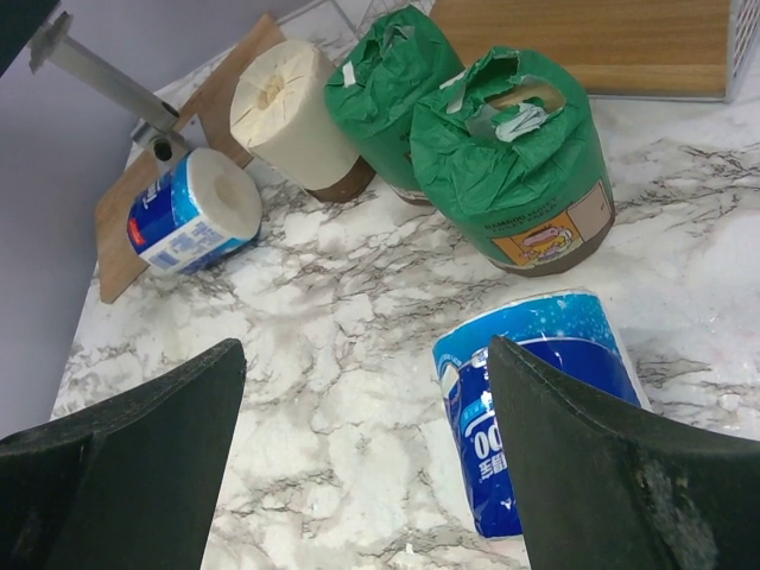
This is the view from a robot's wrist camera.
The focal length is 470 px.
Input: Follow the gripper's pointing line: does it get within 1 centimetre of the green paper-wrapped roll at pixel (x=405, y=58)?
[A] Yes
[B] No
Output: B
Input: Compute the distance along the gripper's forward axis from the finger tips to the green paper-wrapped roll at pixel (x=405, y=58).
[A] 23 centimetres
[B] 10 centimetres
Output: A
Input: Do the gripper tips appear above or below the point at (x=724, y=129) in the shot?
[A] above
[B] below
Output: B
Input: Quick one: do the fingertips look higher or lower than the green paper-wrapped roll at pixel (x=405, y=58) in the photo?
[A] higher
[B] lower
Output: B
